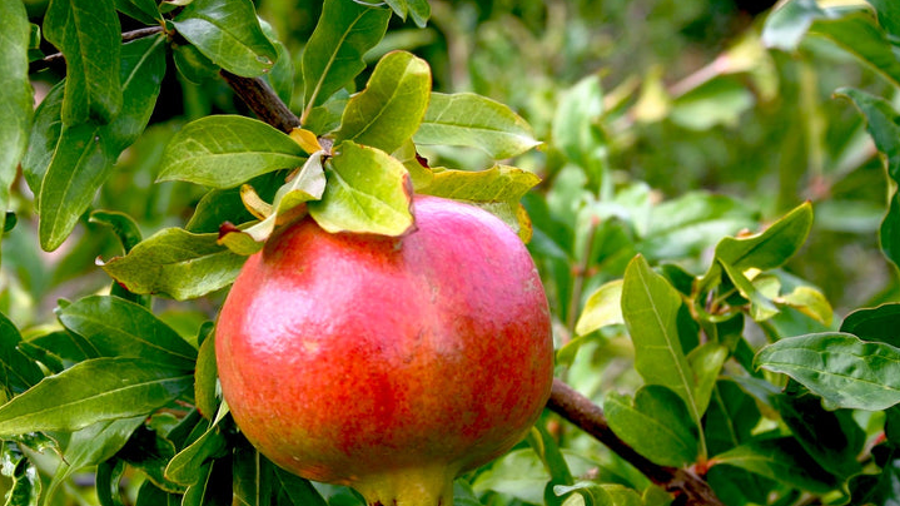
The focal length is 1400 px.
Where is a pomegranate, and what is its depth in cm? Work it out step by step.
Location: (389, 361)
Edges: (223, 393), (548, 327)
Size in pixels = √((548 - 223)² + (393 - 327)²) = 332 px
Actual size ≈ 7.8 cm
Depth = focal length × actual size / size in pixels = 1400 × 7.8 / 332 = 32.9 cm
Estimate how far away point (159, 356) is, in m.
0.398
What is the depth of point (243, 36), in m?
0.366
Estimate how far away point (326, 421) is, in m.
0.326
